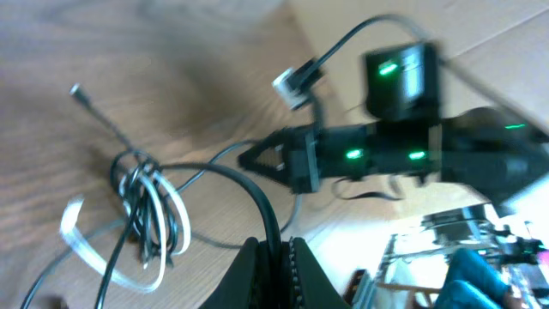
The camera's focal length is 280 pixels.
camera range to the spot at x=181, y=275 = 35.3 cm.
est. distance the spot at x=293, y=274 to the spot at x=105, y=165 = 33.5 cm.
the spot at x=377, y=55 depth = 24.3 cm.
